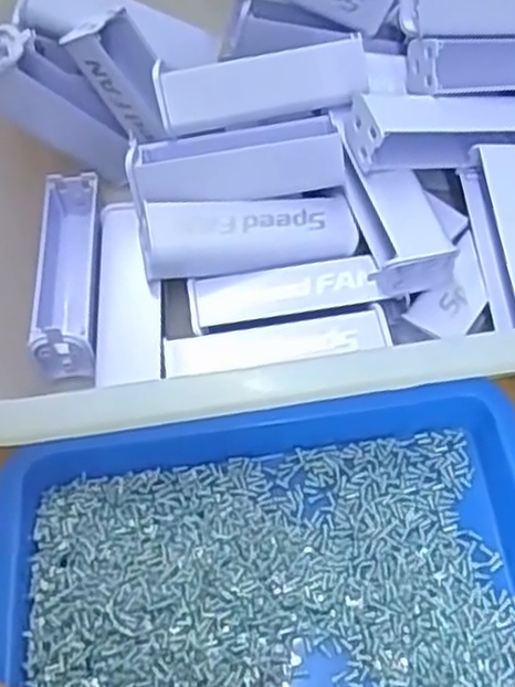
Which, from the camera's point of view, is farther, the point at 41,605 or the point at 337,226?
the point at 337,226

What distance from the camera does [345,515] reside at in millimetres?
356

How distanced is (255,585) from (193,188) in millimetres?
179

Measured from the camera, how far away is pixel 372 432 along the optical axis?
37.0 centimetres

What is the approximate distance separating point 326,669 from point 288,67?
266 millimetres

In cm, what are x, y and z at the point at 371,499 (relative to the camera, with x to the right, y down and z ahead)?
(5.0, 6.7, 35.9)

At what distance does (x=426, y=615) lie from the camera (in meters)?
0.333

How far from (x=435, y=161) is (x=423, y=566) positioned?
7.23 inches

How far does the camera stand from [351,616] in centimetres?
33.6

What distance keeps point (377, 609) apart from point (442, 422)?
84mm

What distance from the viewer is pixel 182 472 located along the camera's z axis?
1.215 feet

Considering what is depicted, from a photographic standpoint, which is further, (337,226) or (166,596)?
(337,226)

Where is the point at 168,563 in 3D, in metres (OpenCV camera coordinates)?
(-0.035, 0.088, 0.345)

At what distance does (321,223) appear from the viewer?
39.6 cm

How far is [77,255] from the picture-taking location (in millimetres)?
459

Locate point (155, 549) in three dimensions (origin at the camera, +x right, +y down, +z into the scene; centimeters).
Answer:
(-4.1, 8.4, 35.0)

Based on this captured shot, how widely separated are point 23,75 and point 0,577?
21.5cm

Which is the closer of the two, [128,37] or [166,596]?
[166,596]

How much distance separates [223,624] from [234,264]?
0.158 meters

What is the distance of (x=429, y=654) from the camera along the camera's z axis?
1.065 ft

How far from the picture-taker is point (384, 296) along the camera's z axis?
14.86 inches
